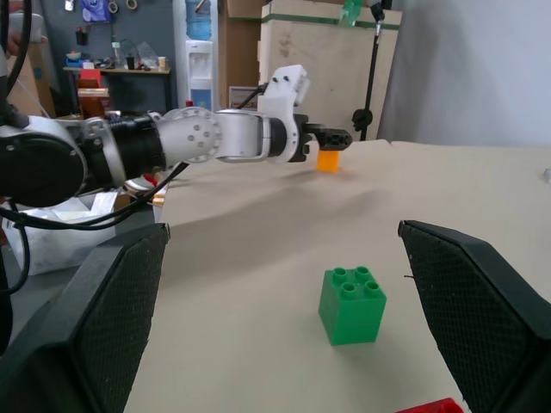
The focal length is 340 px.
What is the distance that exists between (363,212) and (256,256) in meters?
0.156

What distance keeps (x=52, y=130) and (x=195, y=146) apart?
0.125m

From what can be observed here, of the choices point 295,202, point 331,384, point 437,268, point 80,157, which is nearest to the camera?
point 437,268

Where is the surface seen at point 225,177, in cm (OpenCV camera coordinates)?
(-6.1, -3.9, 46.1)

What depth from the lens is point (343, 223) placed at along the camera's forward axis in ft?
1.207

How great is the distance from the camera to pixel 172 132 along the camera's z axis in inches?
13.05

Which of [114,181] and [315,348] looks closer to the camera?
[315,348]

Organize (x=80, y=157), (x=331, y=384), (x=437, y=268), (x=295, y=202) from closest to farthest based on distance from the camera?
(x=437, y=268) < (x=331, y=384) < (x=80, y=157) < (x=295, y=202)

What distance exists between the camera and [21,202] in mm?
262

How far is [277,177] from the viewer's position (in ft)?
1.549

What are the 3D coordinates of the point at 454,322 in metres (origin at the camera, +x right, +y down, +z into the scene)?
(0.042, 0.026, 0.076)

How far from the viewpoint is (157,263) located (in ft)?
0.305

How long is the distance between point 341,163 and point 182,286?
1.165 ft

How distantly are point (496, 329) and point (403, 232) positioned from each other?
45 mm

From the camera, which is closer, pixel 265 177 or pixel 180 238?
pixel 180 238

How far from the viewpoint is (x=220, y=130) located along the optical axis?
1.184 ft

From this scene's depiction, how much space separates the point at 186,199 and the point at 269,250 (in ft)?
0.444

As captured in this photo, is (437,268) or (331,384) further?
(331,384)

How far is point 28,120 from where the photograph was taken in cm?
25.8

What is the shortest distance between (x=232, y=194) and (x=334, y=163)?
6.66 inches

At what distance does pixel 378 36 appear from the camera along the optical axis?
1.034 meters

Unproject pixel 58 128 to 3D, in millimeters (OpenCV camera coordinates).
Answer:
(-173, -63, 274)

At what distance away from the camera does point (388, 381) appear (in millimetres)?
201
